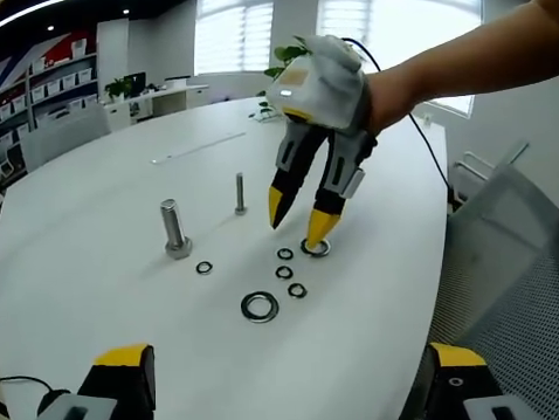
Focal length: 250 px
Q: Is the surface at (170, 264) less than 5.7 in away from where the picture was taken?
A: no
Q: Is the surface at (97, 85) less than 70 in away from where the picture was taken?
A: no
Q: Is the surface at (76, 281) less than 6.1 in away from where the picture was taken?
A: no
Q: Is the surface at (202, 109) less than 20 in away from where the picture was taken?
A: no
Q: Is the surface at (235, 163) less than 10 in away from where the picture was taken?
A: no
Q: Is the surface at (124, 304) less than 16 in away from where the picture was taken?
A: yes
